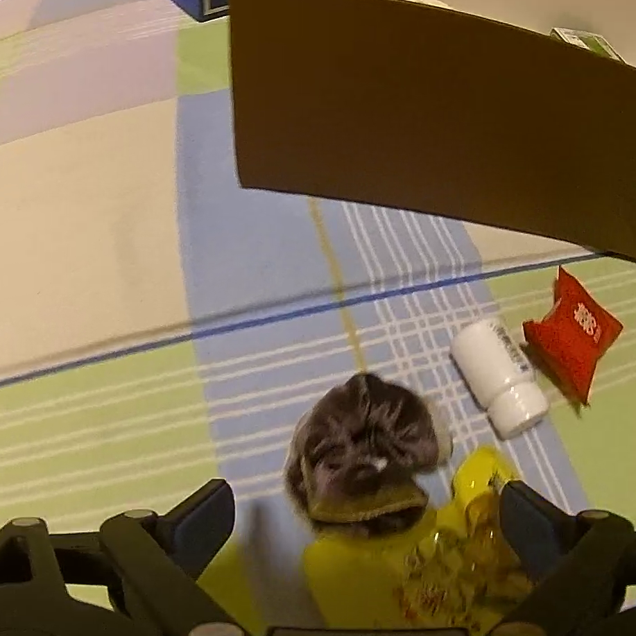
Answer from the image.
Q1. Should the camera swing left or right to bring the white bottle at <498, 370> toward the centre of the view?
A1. Right

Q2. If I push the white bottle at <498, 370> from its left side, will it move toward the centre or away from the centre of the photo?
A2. Away from the centre

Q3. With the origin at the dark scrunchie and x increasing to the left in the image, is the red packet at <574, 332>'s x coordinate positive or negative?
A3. Negative

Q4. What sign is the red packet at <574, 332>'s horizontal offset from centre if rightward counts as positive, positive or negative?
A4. Positive

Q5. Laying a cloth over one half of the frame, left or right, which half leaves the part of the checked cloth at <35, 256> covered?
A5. Left

